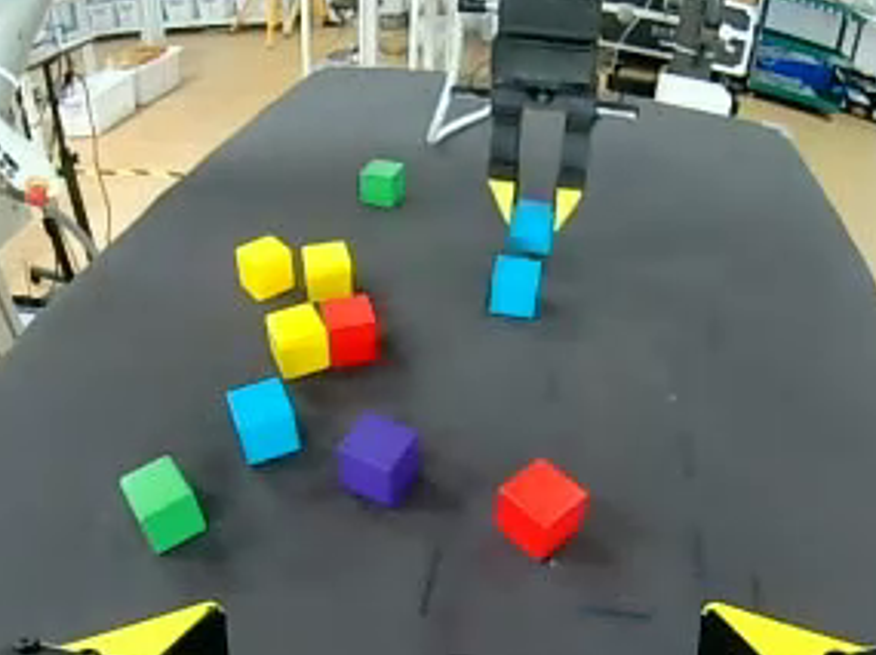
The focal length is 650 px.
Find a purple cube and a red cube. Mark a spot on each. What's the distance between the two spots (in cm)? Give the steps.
Purple cube: at (382, 453), depth ≈ 30.5 cm
Red cube: at (539, 508), depth ≈ 29.0 cm
Difference in the image plane ≈ 7.7 cm
Depth difference = 30.5 − 29.0 = 1.5 cm
Total distance = √(difference in the image plane² + depth difference²) = √(7.7² + 1.5²) = 7.8 cm
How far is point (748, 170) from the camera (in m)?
0.672
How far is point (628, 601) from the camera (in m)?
0.283
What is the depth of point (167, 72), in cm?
299.1
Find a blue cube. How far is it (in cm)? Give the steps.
Location: (265, 416)
Edges: (253, 386), (277, 457)
Apparent span = √((277 − 253)² + (457 − 386)²) = 75 px
Actual span ≈ 3.8 cm
Distance from the camera = focal length × actual span ÷ apparent span = 650 × 3.8 ÷ 75 = 32.9 cm
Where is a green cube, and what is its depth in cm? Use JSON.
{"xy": [155, 487], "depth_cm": 27.5}
